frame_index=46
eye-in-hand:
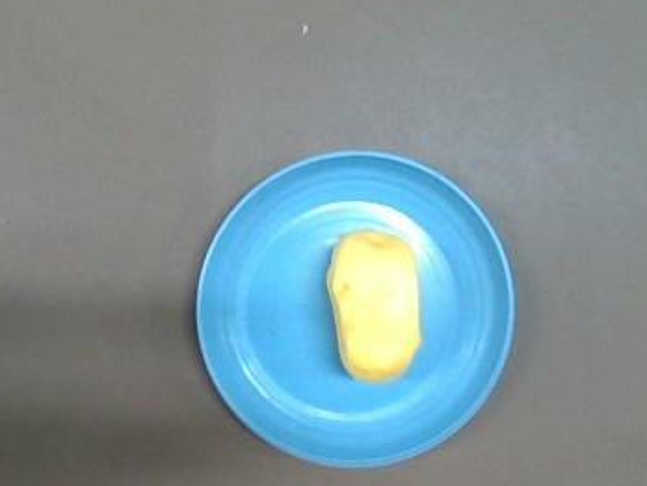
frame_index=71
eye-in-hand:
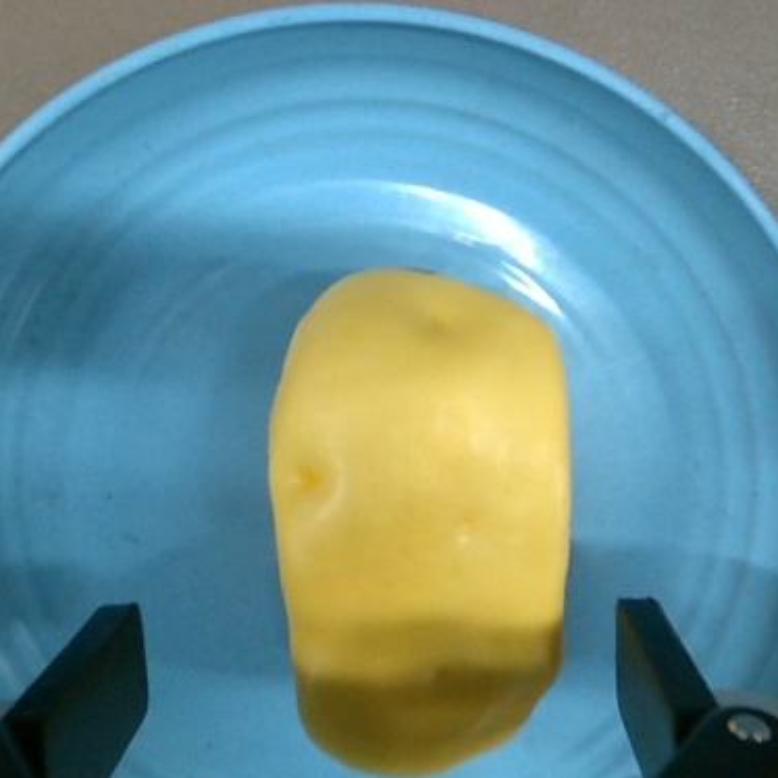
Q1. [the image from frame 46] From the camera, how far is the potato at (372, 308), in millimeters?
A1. From where the picture was taken, the potato at (372, 308) is about 419 mm away.

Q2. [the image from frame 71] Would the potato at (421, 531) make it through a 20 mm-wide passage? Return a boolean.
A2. false

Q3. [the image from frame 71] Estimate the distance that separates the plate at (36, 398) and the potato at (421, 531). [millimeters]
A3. The estimated distance from the potato at (421, 531) to the plate at (36, 398) is 89 mm.

